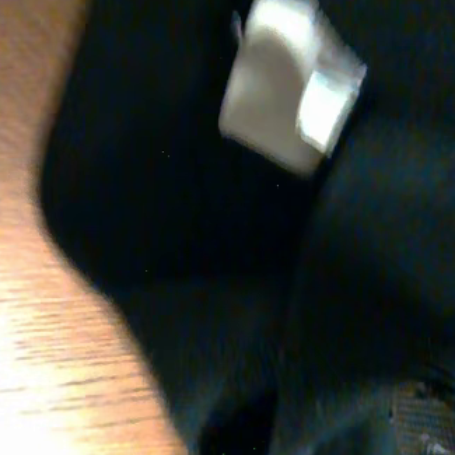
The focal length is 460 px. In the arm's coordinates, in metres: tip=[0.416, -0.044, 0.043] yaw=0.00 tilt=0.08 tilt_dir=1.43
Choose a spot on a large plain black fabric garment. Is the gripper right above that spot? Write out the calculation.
Large plain black fabric garment: at (416, 266)
Going straight down, the gripper lands at: (171, 291)
Offset right in the image ≈ 0.070 m
Offset up in the image ≈ 0.010 m
Image right, in the arm's axes = (cos(yaw), sin(yaw)) = (cos(0.00), sin(0.00)) = (1.000, 0.000)
Image up, in the arm's axes = (-sin(yaw), cos(yaw)) = (0.000, 1.000)
Move = offset right · image right + offset up · image up = 0.070 · (1.000, 0.000) + 0.010 · (0.000, 1.000) = (0.070, 0.010) m
Goal = tip + move = (0.416, -0.044) + (0.070, 0.010) = (0.486, -0.034) m
Distance to move = √(0.070² + 0.010²) = 0.071 m
Lined up (within 0.02 m)? 0.071 ≥ 0.02, so no
